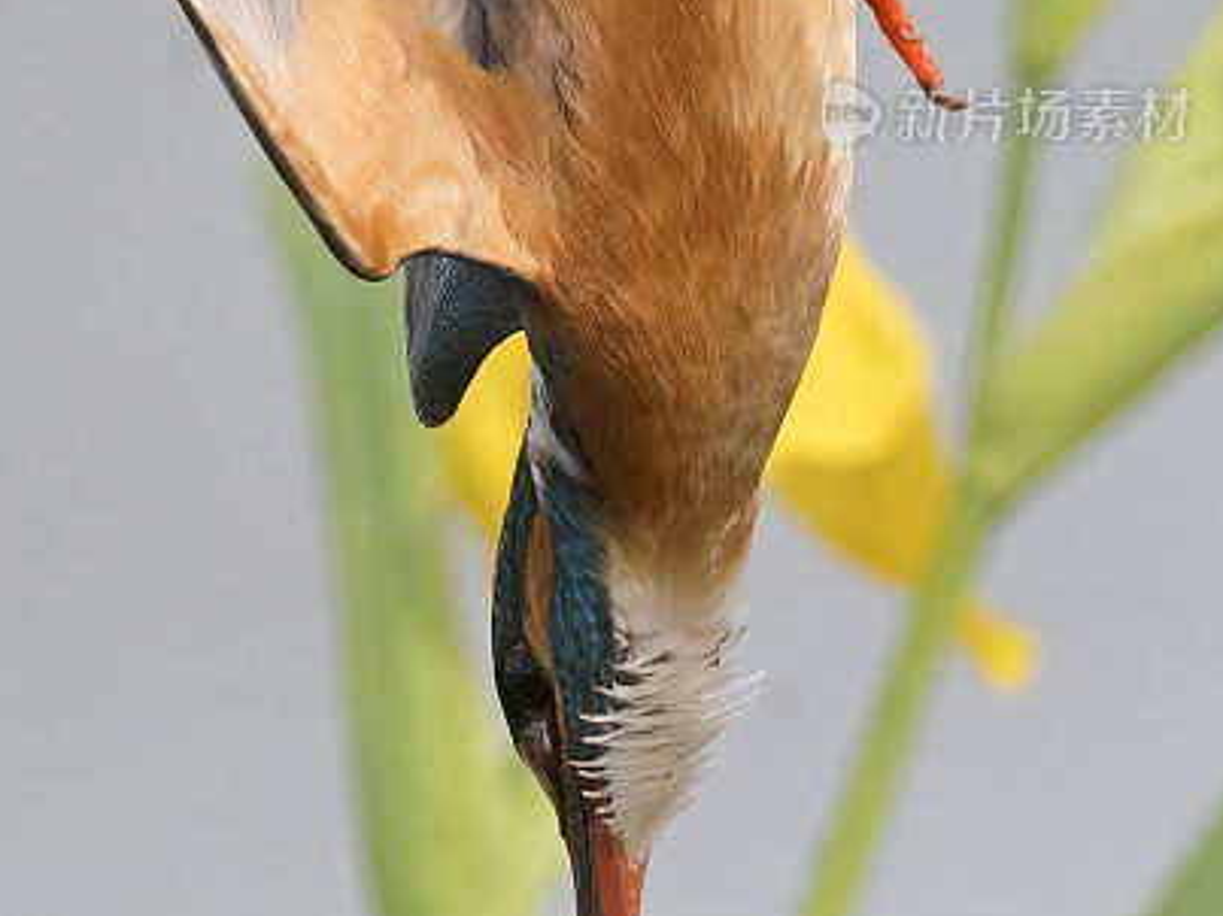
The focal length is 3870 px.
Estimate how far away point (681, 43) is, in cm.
34.9
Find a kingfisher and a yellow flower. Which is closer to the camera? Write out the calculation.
Kingfisher: at (553, 125), depth ≈ 35.3 cm
Yellow flower: at (814, 453), depth ≈ 50.0 cm
Depths: 35.3 < 50.0
Closer: kingfisher
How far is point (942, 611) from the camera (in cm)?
52.9
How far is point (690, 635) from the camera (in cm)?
35.3
